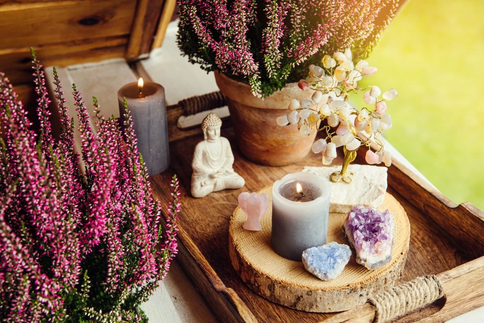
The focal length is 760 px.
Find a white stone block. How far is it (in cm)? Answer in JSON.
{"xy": [357, 189], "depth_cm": 94.3}
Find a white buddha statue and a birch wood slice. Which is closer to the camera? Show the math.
White buddha statue: pixel (213, 161), depth ≈ 99.2 cm
Birch wood slice: pixel (302, 282), depth ≈ 83.6 cm
Depths: 83.6 < 99.2
Closer: birch wood slice
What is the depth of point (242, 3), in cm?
88.5
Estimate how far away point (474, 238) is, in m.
0.914
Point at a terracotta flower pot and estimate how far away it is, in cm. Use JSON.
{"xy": [264, 122], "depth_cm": 99.8}
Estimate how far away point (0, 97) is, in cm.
74.7
